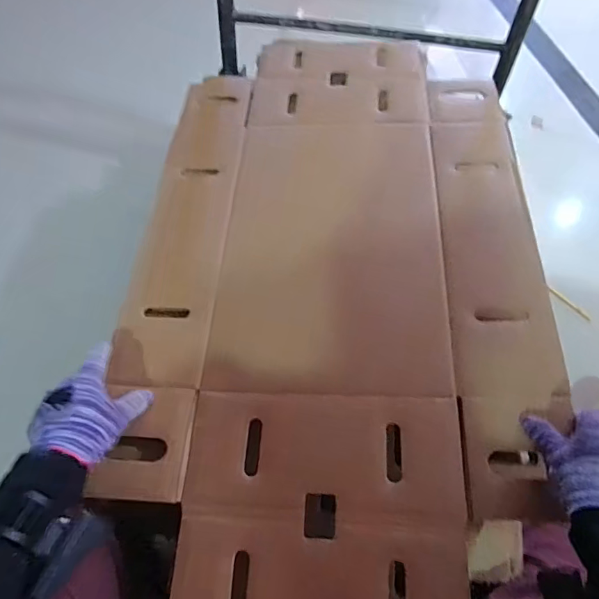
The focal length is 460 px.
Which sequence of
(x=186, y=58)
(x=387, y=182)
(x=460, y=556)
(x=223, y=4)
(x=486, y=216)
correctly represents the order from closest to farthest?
(x=460, y=556) < (x=486, y=216) < (x=387, y=182) < (x=223, y=4) < (x=186, y=58)

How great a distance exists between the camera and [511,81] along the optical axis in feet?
4.736

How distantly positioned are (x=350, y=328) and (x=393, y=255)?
0.115m

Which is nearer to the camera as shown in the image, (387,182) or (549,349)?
(549,349)

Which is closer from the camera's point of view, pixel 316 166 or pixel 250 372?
pixel 250 372

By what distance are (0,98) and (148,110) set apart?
1.557ft

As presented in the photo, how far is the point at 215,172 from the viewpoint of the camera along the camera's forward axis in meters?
0.673

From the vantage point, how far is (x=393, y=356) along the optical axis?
0.518 meters

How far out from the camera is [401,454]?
0.461 metres

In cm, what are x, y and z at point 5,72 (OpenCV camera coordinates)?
(-98.3, -75.9, 158.3)

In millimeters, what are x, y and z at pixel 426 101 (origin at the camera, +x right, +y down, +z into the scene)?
(201, -309, 716)

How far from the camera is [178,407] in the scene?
50.9 cm

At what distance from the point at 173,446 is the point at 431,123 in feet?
1.883

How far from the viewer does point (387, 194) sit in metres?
0.632

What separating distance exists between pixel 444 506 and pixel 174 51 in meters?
1.917

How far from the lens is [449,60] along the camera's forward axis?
33.79 inches

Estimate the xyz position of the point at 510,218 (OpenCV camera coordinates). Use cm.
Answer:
(27.2, -10.3, 57.9)

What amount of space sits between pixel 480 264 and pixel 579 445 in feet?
0.773

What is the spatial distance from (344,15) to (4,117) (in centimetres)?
119.4

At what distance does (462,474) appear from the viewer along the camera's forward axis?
1.463 feet

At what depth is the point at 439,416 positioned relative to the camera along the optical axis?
0.477 metres

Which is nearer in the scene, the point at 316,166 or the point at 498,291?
the point at 498,291

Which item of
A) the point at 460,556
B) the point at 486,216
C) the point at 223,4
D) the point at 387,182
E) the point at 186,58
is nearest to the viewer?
the point at 460,556
